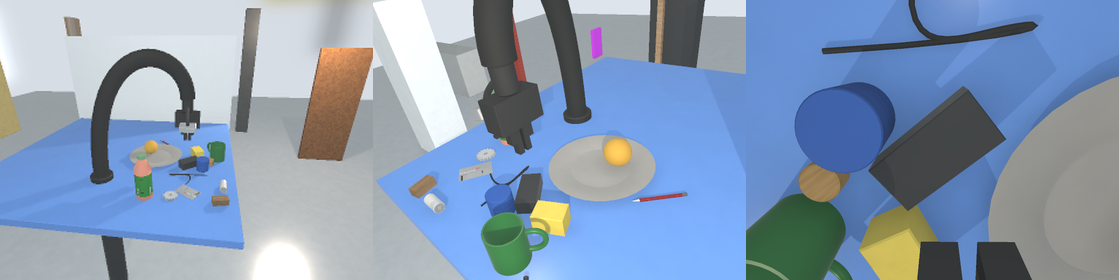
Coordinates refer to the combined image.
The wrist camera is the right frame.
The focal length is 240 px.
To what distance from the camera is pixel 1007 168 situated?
19.4cm

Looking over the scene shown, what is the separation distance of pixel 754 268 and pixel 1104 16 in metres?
0.34

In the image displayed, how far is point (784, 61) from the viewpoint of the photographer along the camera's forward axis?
0.18 metres

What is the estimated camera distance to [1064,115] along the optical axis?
0.595ft

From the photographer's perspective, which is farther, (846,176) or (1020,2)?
(846,176)

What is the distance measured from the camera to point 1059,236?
226mm

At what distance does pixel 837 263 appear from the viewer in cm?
22.0

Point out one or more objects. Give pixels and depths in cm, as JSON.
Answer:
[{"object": "mug", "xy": [796, 241], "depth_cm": 17.0}, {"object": "cylinder", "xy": [844, 126], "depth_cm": 14.7}, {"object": "block", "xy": [937, 149], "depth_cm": 17.0}]

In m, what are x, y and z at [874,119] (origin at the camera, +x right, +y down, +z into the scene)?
(-0.035, -0.012, 0.145)

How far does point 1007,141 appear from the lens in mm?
202

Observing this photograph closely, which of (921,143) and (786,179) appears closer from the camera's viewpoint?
(921,143)

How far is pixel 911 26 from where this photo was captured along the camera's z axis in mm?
176

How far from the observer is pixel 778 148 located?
205 millimetres

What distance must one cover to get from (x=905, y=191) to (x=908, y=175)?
14 mm

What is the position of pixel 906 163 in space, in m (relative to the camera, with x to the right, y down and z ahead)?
(-0.019, 0.017, 0.173)

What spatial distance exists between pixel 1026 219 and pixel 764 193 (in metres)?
0.24

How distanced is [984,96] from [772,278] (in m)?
0.24

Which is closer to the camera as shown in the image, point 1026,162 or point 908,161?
point 908,161
